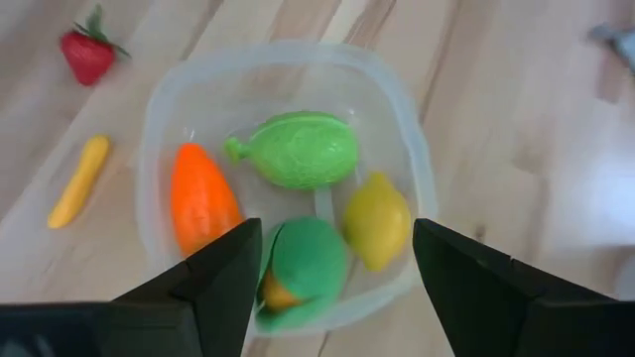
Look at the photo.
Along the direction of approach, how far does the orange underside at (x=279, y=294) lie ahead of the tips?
1.2 inches
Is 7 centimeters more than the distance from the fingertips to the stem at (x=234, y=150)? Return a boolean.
false
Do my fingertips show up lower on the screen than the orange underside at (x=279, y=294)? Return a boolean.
false
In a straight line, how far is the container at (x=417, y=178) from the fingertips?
4.2 inches
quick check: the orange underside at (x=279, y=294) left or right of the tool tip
left
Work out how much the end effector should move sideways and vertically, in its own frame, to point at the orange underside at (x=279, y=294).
1.1 inches to the left and 2.1 inches down
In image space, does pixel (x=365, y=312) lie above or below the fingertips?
below
